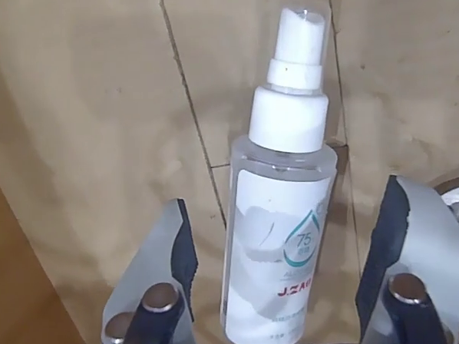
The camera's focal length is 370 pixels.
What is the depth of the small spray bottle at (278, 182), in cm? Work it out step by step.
Physical size ~ 3.1 cm
Endpoints: (231, 180), (331, 186)
Size in the image = sqrt((331 - 231)**2 + (186 - 180)**2) = 100 px
Depth = focal length * physical size / size in the image = 370 * 3.1 / 100 = 11.5 cm
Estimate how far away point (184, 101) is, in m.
0.154
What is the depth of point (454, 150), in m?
0.142
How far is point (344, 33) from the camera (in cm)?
13.1
